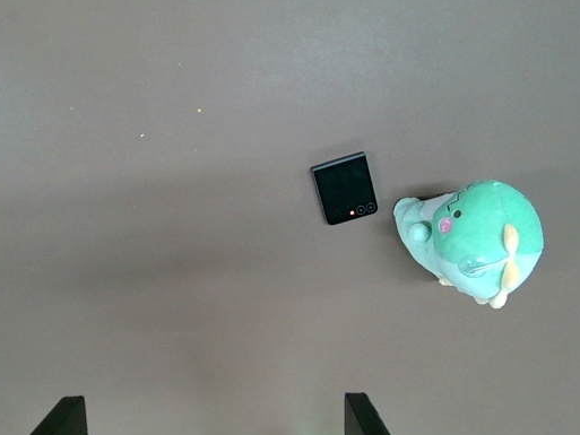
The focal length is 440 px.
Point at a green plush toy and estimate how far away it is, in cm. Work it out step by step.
Position in the image: (476, 235)
Opposite edges: (434, 197), (526, 277)
Size in the image = √((526 − 434)² + (277 − 197)²) = 122 px
True size ≈ 12.8 cm
Depth = focal length × true size ÷ size in the image = 440 × 12.8 ÷ 122 = 46.2 cm
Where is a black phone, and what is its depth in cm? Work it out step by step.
Position in the image: (344, 182)
Opposite edges: (337, 159), (354, 218)
Size in the image = √((354 − 337)² + (218 − 159)²) = 61 px
True size ≈ 8.2 cm
Depth = focal length × true size ÷ size in the image = 440 × 8.2 ÷ 61 = 59.1 cm
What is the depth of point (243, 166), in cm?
57.9
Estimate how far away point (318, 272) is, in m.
0.61
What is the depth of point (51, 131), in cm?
57.9
